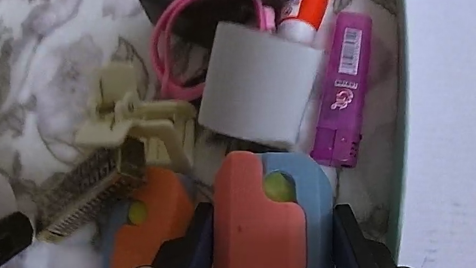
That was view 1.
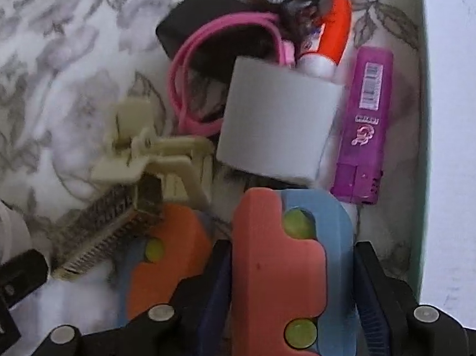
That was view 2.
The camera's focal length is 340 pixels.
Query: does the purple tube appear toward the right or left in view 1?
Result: Right
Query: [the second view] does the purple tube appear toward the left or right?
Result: Right
